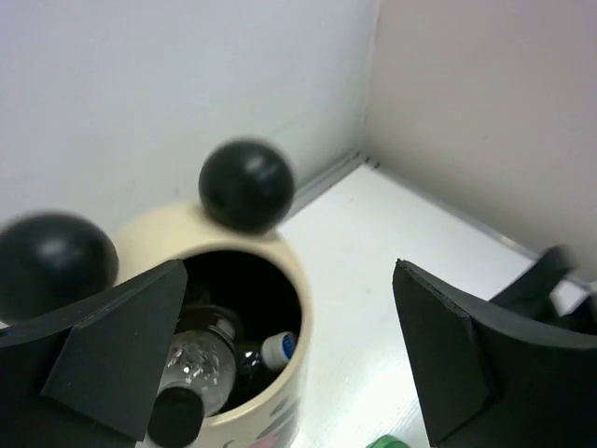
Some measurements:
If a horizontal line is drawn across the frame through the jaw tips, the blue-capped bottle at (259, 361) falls below it.
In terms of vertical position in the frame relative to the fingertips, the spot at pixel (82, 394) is further down.
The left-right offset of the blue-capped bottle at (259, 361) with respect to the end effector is 3 centimeters to the left.
